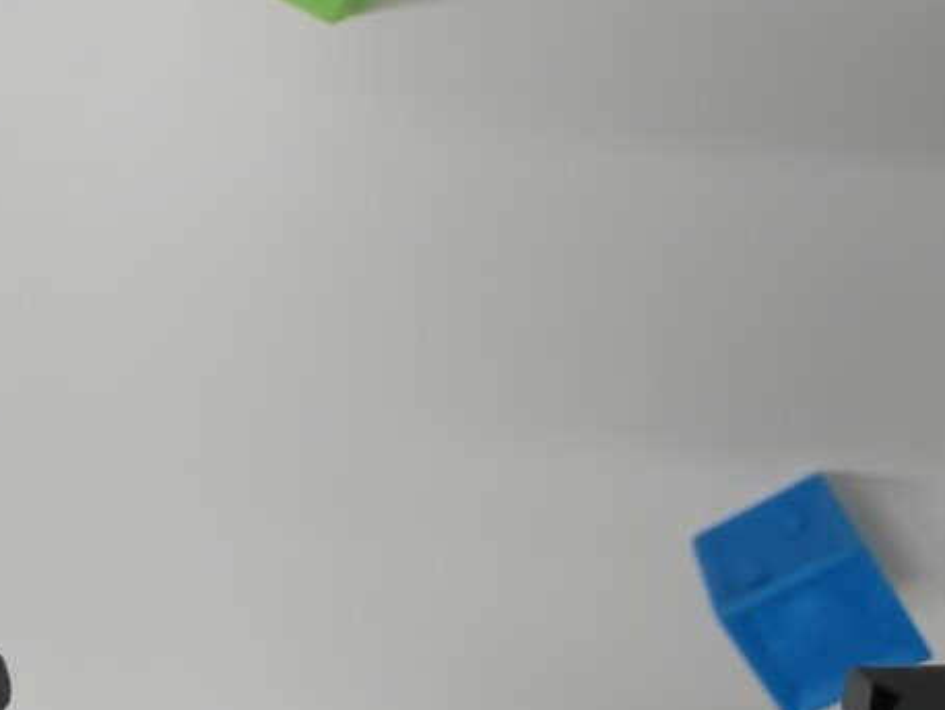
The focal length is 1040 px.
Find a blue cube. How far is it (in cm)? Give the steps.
Position in the image: (805, 599)
Opposite edges: (738, 642), (876, 560)
Span in the image = √((876 - 738)² + (642 - 560)²) = 161 px
Physical span ≈ 5.3 cm
Depth = focal length · physical span / span in the image = 1040 · 5.3 / 161 = 34.2 cm
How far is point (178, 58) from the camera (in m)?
0.342
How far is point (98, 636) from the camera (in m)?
0.432
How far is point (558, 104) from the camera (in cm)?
34.3
